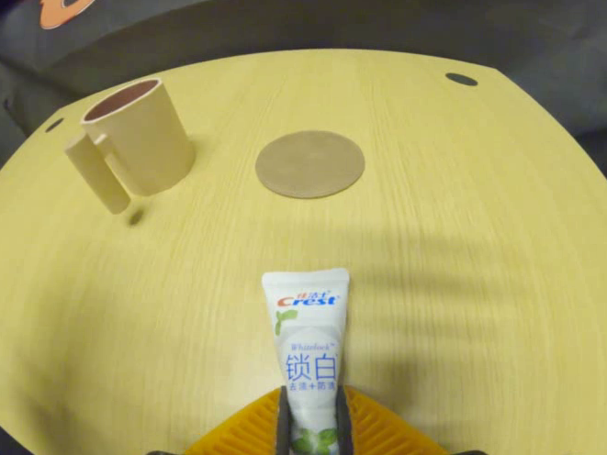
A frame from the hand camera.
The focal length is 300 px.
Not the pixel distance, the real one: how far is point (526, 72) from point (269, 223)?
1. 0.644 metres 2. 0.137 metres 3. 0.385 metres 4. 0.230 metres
1. 0.644 metres
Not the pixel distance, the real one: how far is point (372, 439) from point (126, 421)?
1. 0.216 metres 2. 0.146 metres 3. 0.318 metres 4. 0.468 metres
2. 0.146 metres
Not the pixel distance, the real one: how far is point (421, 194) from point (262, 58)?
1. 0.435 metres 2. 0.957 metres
1. 0.435 metres
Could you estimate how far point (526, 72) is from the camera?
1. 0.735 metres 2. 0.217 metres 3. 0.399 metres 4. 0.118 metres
3. 0.399 metres
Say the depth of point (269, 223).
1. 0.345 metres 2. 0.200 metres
2. 0.200 metres
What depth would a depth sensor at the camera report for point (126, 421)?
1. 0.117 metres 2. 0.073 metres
1. 0.117 metres
